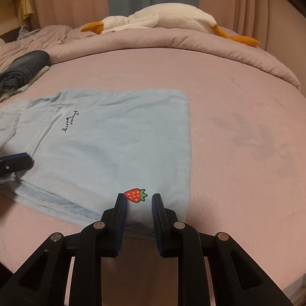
1. How far apart are the pants at pixel x=106, y=140 and the pink bed at pixel x=246, y=117 in real space, point to point, in inches? Answer in JSON.
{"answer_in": 8.3}
2. closest to cam between the point at x=192, y=51 and the pants at pixel x=106, y=140? Answer in JSON.
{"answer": "pants at pixel x=106, y=140"}
3. Straight-line distance, the point at x=38, y=241 to the point at x=141, y=276, in inches? Answer in JSON.
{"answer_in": 4.0}
4. At what distance from the camera does the pink bed at pixel x=246, y=117 appear, in inches? Answer in JSON.
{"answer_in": 7.7}
5. Work out how far the point at x=117, y=238 is from the camera's viewpoint. [inches] Answer in JSON.
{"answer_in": 2.7}
6. For this image, determine the depth of the point at x=38, y=241. [inches] Answer in JSON.
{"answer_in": 3.4}
